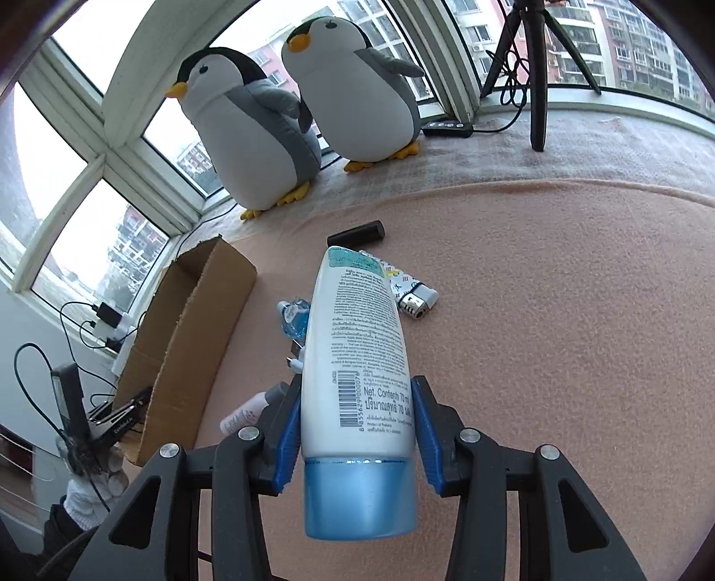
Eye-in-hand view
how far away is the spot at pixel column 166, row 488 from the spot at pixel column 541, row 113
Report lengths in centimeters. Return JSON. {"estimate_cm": 36}
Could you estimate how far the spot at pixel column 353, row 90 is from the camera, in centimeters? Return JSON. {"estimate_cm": 23}
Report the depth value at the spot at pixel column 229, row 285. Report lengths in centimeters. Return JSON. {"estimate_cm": 27}
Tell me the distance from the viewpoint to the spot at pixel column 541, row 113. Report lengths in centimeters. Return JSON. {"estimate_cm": 17}
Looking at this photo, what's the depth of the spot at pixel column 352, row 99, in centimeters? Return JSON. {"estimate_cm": 24}
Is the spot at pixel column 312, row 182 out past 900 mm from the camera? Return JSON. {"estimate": false}
